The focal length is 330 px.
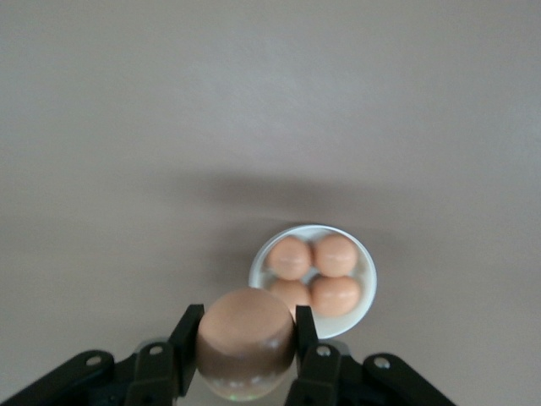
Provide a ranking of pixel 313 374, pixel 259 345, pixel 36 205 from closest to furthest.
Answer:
pixel 313 374, pixel 259 345, pixel 36 205

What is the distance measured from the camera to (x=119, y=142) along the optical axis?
0.334 m

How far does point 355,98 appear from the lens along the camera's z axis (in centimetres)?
32.6

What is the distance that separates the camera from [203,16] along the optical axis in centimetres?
31.1

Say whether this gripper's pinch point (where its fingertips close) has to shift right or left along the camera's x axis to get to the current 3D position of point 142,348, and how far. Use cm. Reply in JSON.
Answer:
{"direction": "left", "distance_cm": 3.7}

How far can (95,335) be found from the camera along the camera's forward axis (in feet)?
1.235

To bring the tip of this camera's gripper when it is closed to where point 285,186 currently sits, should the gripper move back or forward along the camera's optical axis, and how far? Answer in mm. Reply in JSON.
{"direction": "forward", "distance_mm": 179}

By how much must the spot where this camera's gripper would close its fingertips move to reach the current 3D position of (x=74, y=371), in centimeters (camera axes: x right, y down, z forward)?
(-5.2, -0.6, -6.1)

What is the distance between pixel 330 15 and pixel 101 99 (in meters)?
0.240

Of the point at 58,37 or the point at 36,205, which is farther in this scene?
the point at 36,205

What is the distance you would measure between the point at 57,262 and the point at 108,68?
0.708ft

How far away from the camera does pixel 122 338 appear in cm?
37.8

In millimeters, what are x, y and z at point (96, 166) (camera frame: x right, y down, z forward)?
(-183, -40, 339)

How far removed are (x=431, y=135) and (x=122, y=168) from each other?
320 mm

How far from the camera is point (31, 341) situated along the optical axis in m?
0.378

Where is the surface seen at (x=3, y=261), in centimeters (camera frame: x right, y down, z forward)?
(-29.8, 6.4, 35.9)

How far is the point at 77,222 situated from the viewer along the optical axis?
351mm

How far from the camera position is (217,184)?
1.124 ft

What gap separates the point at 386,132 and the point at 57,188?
1.143ft

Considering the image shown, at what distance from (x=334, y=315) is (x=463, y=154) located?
0.214 metres

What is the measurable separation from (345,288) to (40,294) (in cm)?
33.8

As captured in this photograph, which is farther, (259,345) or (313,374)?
(259,345)

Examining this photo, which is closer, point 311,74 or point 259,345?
point 259,345

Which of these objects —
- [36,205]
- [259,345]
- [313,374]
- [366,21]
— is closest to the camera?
[313,374]

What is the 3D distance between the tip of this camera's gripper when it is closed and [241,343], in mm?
32

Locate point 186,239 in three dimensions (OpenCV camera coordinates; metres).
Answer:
(-0.093, 0.038, 0.354)

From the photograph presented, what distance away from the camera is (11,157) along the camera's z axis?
0.337m
